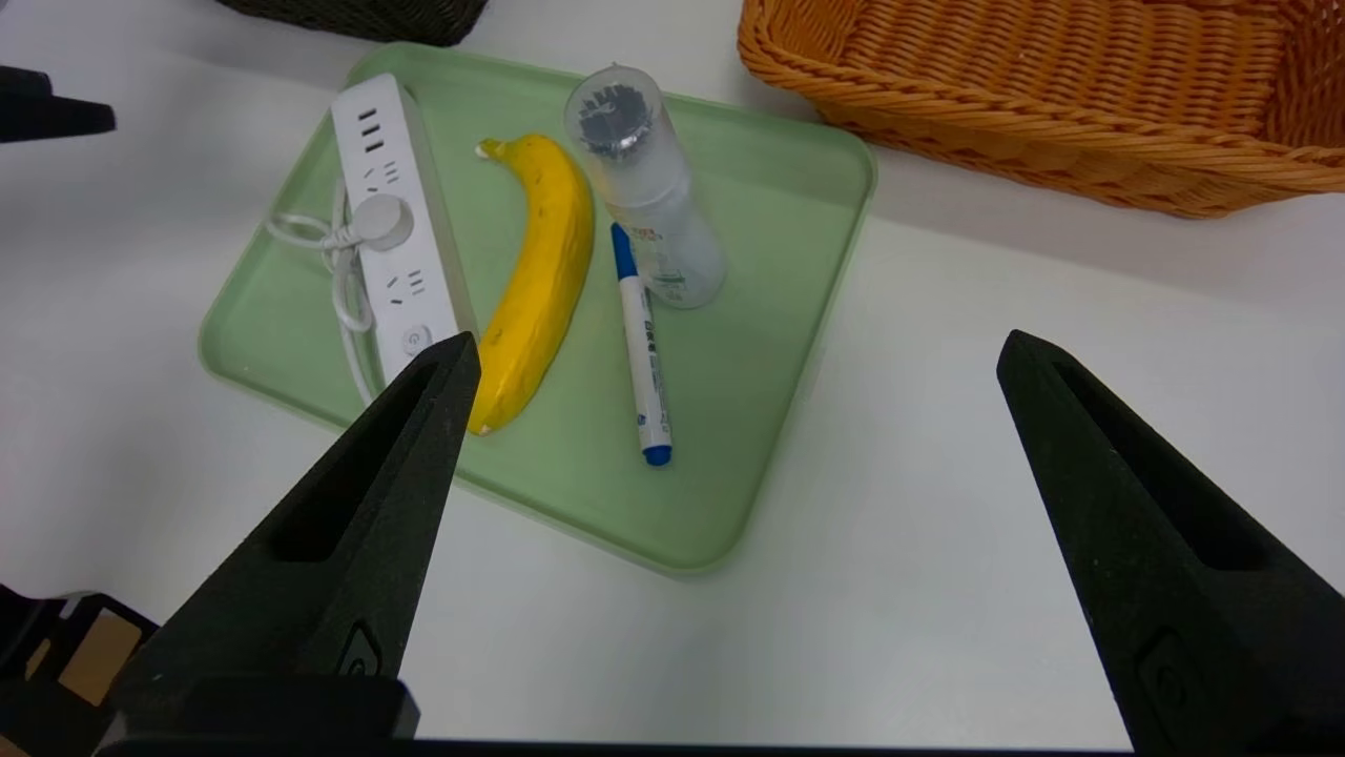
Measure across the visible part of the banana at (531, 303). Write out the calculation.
Actual size ≈ 16.2 cm
Edge pixels: (529, 401), (536, 135)
Size in pixels = √((536 - 529)² + (401 - 135)²) = 266 px
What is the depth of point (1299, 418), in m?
0.314
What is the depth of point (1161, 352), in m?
0.334
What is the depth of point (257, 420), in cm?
42.7
